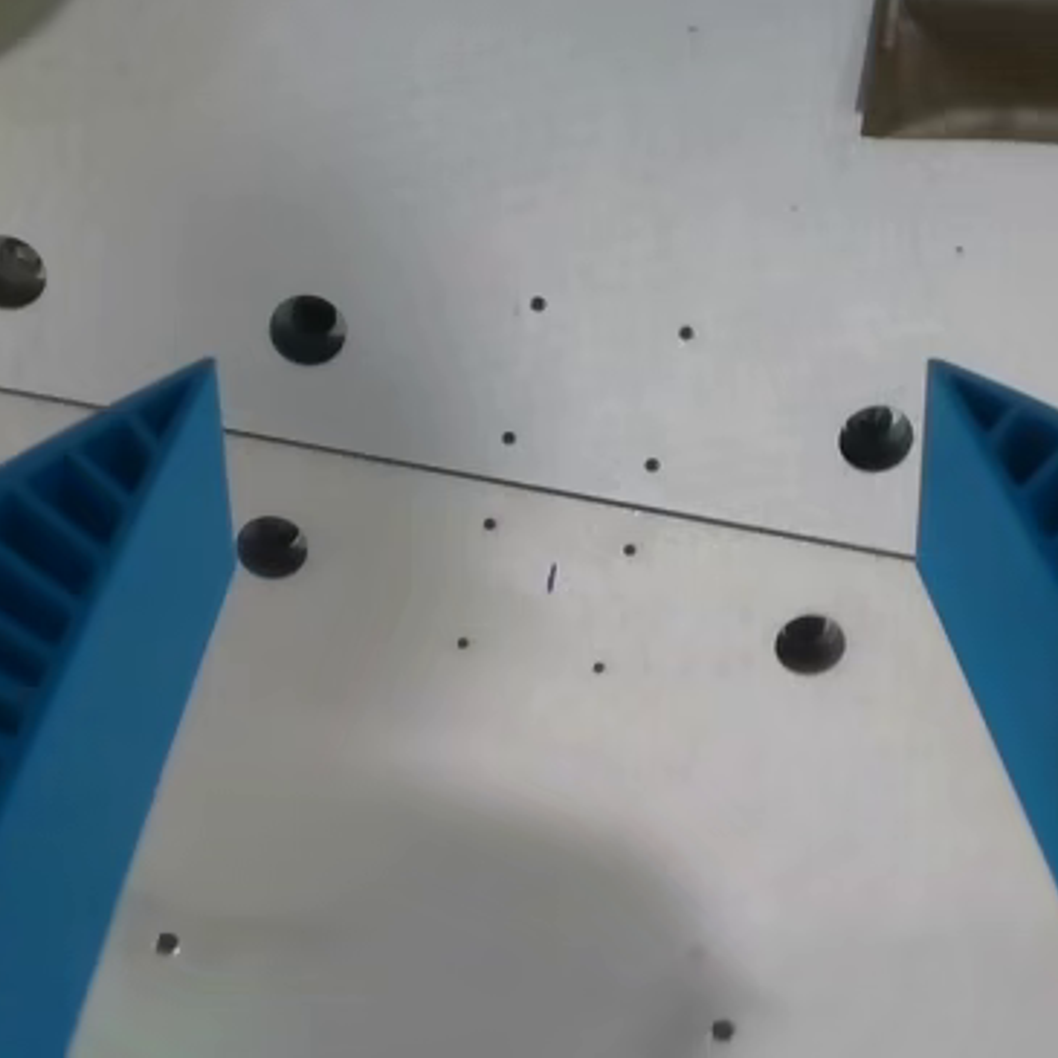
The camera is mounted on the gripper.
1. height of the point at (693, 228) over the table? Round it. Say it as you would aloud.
Zero centimetres
